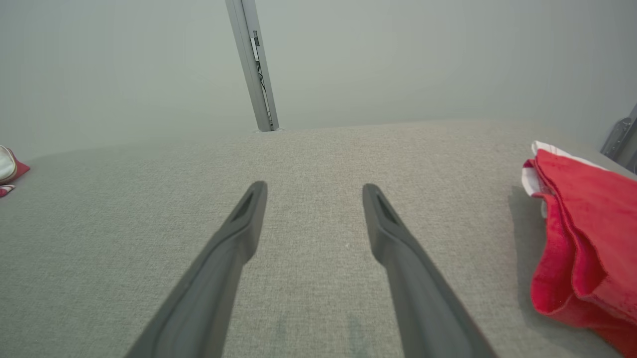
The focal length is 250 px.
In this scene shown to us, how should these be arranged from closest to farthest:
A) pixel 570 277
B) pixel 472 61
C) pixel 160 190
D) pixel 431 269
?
pixel 431 269 < pixel 570 277 < pixel 160 190 < pixel 472 61

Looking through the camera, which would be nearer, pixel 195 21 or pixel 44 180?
pixel 44 180

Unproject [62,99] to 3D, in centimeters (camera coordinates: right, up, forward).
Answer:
(-77.5, 23.3, 70.4)

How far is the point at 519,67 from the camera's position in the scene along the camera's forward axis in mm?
570

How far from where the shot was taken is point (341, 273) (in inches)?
7.20

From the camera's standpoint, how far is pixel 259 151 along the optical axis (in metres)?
0.356

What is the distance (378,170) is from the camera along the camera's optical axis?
283 millimetres

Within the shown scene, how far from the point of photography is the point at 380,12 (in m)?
0.542

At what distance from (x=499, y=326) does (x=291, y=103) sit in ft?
2.096

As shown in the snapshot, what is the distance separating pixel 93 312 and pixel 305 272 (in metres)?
0.165

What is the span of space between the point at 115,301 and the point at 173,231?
7.0 cm

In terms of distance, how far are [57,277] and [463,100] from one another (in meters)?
0.801

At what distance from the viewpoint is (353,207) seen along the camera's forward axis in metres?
0.236

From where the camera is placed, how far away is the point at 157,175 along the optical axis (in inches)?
12.92

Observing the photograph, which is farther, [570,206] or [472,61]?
[472,61]

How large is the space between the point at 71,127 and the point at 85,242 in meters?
0.798

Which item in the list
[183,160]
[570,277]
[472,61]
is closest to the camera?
[570,277]

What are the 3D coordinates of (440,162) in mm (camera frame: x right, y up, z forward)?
(146, 16, 285)

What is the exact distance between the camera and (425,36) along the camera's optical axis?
0.558m

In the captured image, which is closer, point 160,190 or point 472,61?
point 160,190

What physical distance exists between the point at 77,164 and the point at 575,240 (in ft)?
2.078

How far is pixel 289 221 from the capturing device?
0.229 m

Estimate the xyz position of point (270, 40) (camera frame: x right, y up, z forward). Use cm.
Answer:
(-11.4, 33.4, 59.5)
